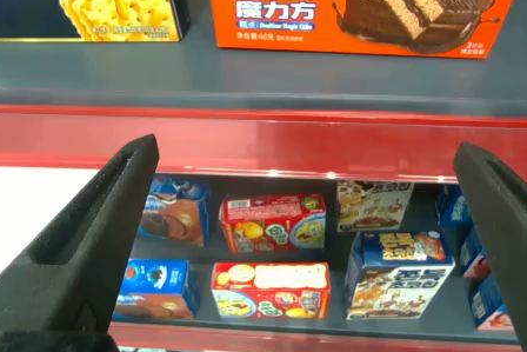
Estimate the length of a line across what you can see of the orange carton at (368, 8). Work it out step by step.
Physical size ≈ 16.9 cm
Edge pixels: (213, 8), (508, 8)
Apparent size = 508 - 213 = 295 px
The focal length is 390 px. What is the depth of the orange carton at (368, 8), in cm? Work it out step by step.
Depth = focal length * physical size / apparent size = 390 * 16.9 / 295 = 22.3 cm
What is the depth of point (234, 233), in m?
0.54
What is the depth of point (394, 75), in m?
0.23
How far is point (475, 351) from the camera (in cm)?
46.3
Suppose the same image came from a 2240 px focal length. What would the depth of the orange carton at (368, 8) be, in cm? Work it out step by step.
Depth = focal length * physical size / apparent size = 2240 * 16.9 / 295 = 128.3 cm
